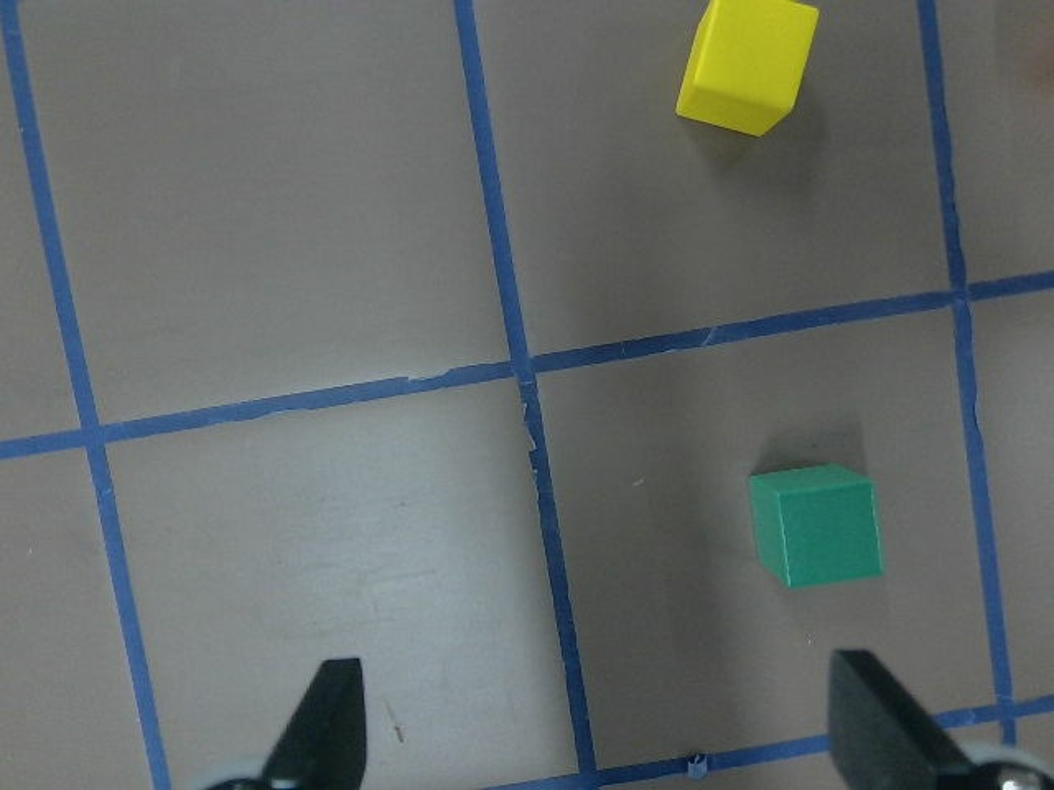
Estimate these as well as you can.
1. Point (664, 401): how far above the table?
0.0 cm
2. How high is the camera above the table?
41.4 cm
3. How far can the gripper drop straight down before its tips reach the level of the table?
25.8 cm
